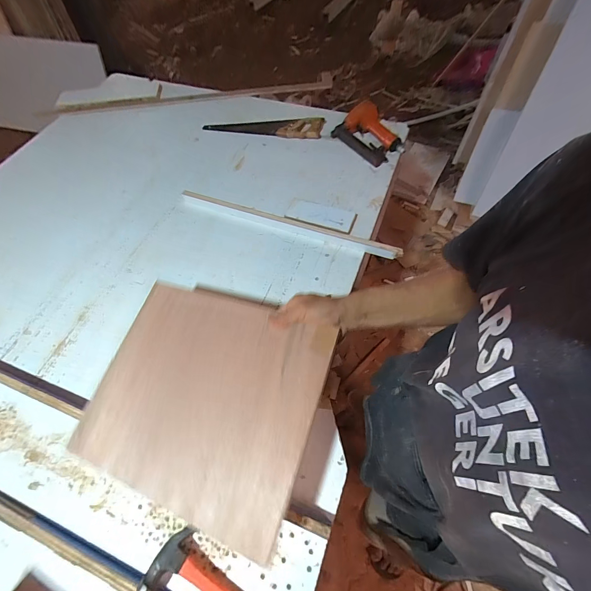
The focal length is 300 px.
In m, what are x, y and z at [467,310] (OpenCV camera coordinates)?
(0.257, 0.022, 0.444)

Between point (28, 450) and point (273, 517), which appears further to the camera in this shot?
point (28, 450)

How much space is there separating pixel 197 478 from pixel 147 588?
165 millimetres

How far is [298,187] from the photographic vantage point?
80.9cm

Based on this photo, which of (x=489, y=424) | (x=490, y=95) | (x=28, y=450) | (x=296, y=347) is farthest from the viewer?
(x=490, y=95)

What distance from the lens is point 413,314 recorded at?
1.514 feet

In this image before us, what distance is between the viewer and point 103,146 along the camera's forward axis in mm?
954

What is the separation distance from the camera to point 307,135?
3.059 ft

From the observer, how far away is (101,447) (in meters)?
0.448

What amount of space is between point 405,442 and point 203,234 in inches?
25.41

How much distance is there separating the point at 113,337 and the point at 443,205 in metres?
1.758

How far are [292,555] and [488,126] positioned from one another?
1857 millimetres

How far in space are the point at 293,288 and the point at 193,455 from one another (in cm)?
38.6

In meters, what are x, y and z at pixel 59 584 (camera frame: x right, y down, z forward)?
(-0.367, 0.449, 0.460)

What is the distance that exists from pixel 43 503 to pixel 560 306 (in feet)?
2.454

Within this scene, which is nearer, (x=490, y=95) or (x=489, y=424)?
(x=489, y=424)

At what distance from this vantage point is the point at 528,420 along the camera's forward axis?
208mm

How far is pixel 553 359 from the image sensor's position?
18.7 centimetres

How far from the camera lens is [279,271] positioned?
70.9 cm

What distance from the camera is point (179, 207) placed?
83.0cm

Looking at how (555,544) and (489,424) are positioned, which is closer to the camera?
(555,544)

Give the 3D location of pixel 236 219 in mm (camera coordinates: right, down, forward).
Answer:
(-158, -203, 795)

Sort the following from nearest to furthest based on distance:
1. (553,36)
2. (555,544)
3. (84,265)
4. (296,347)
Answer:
(555,544)
(296,347)
(84,265)
(553,36)
